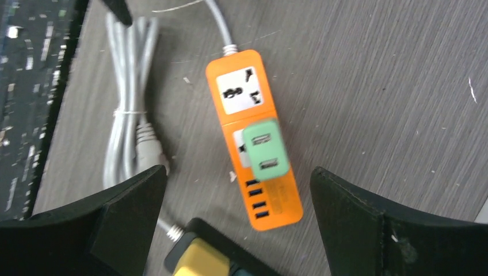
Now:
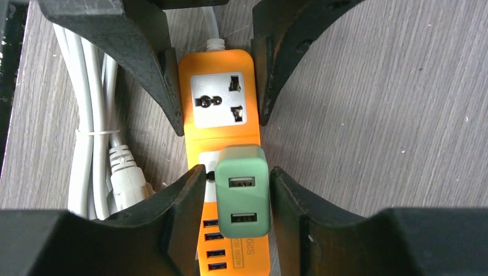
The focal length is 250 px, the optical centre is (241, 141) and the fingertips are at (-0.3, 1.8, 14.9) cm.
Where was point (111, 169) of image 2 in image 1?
[138, 140]
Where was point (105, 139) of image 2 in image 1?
[135, 118]
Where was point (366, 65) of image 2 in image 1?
[340, 82]
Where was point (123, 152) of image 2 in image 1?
[148, 128]
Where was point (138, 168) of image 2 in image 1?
[158, 141]
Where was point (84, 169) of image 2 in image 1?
[118, 138]
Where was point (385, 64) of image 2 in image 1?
[355, 82]
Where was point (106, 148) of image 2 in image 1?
[135, 125]
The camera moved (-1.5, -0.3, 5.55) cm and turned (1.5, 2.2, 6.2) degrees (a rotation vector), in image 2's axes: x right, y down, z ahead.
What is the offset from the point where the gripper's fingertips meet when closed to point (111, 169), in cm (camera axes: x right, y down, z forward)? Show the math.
Match in image 1: (138, 140)
Lens distortion: small
Corrected for the turn = (138, 140) rotated by (-1.5, -2.2, -6.2) degrees = (127, 158)
Parallax in x = 127 - 111 = 16 px
Pixels from centre = 127 - 241 = -114 px
Depth = (focal length * move right - pixels from centre * move ahead) / parallax = (250 * (-1.5) - (-114) * 5.55) / 16 = (-375 - (-632.7)) / 16 = 257.7 / 16 = 16.1 cm
Right of the camera = (x - centre x) * depth / focal length = (111 - 241) * 16.1 / 250 = -8.4 cm
Down from the camera = (y - centre y) * depth / focal length = (169 - 141) * 16.1 / 250 = 1.8 cm
From the fingertips = (right, down, depth) - fingertips = (-8.4, 1.8, 16.1) - (-0.3, 1.8, 14.9) = (-8.1, 0.0, 1.2) cm
Would closing now pinch that exact spot? no
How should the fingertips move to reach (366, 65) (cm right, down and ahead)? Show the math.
Match in image 1: (340, 82)
Lens distortion: small
Corrected for the turn = (340, 82) rotated by (-1.5, -2.2, -6.2) degrees = (322, 80)
Parallax in x = 322 - 366 = -44 px
Pixels from centre = 322 - 241 = 81 px
Depth = (focal length * move right - pixels from centre * move ahead) / parallax = (250 * (-1.5) - 81 * 5.55) / (-44) = (-375 - 449.55) / (-44) = -824.55 / (-44) = 18.7 cm
Right of the camera: about 9.5 cm
Down from the camera: about -5.7 cm
From the fingertips = (right, down, depth) - fingertips = (9.5, -5.7, 18.7) - (-0.3, 1.8, 14.9) = (9.8, -7.5, 3.8) cm
Would closing now pinch that exact spot? no
